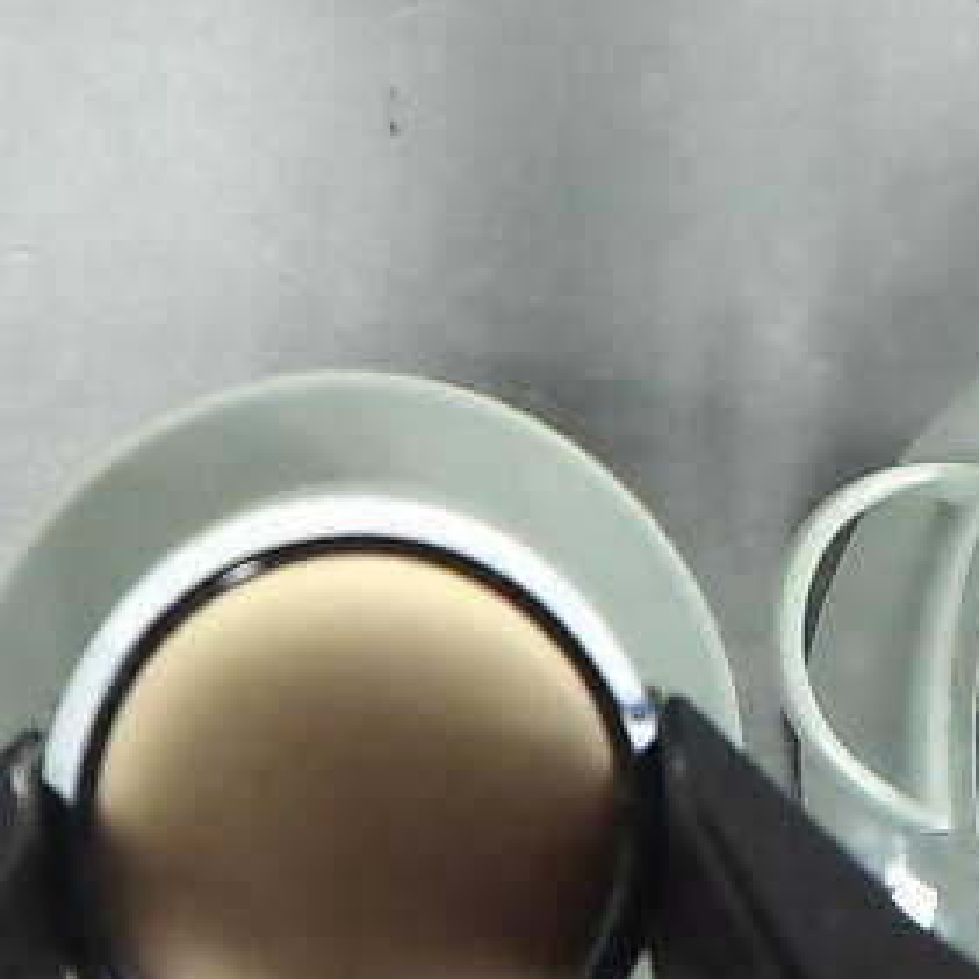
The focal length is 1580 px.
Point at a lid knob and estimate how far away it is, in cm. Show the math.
Location: (364, 844)
Endpoints: (51, 794), (638, 844)
Size in the image = √((638 − 51)² + (844 − 794)²) = 589 px
Real size ≈ 4.2 cm
Depth = focal length × real size / size in the image = 1580 × 4.2 / 589 = 11.3 cm
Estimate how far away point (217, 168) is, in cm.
47.8
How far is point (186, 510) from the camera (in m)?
0.127
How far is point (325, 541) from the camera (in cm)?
11.4
